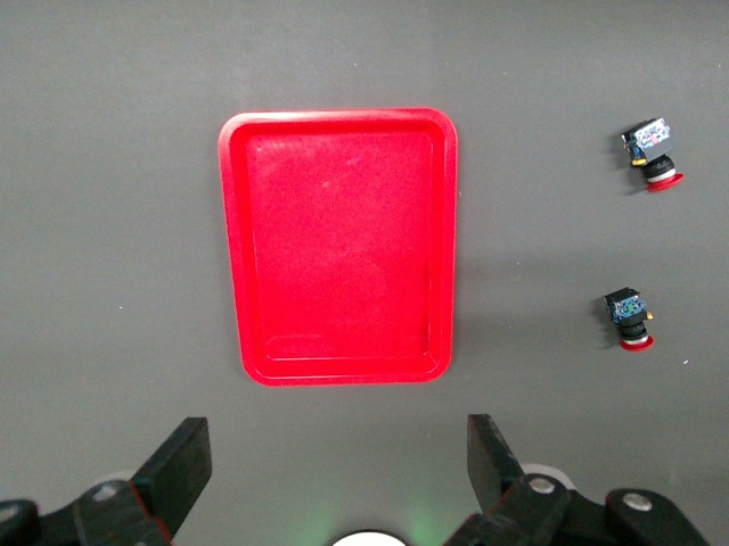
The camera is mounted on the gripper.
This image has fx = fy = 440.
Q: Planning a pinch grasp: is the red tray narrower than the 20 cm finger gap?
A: no
